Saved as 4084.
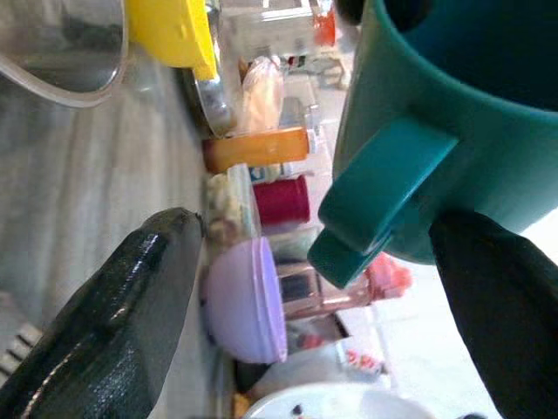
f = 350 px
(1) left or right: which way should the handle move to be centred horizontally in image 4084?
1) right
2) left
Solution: 2)
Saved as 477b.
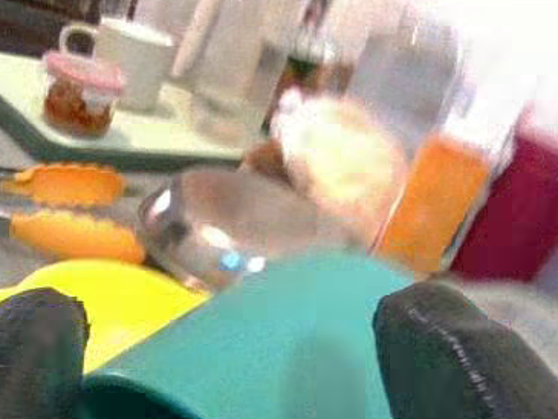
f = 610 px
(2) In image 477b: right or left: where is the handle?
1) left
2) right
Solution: 1)
